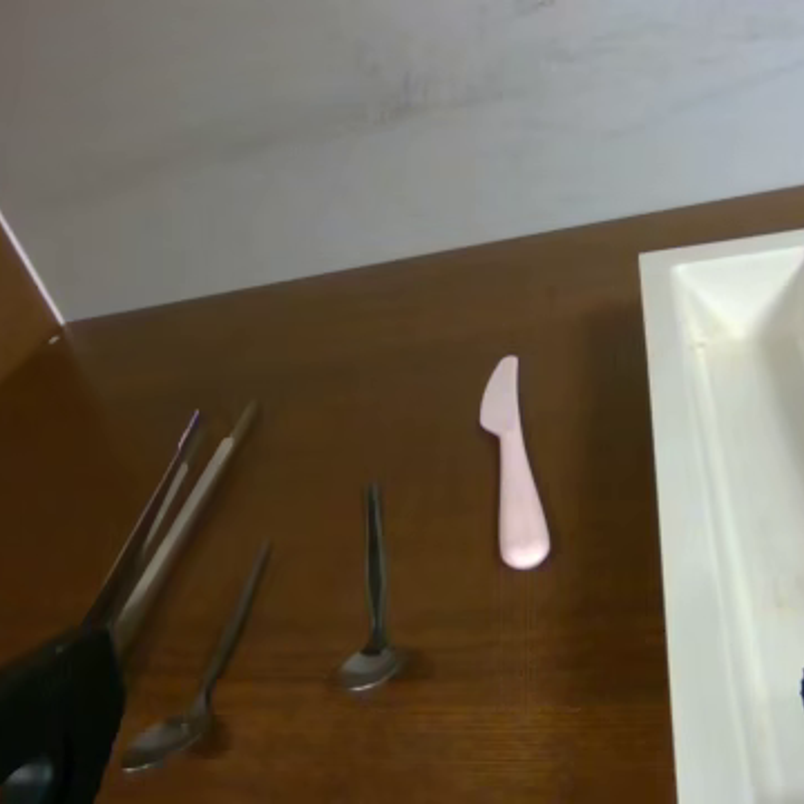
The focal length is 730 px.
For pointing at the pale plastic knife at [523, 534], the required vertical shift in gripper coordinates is down.
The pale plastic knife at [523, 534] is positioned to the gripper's right.
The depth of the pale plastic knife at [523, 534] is 12.6 inches.
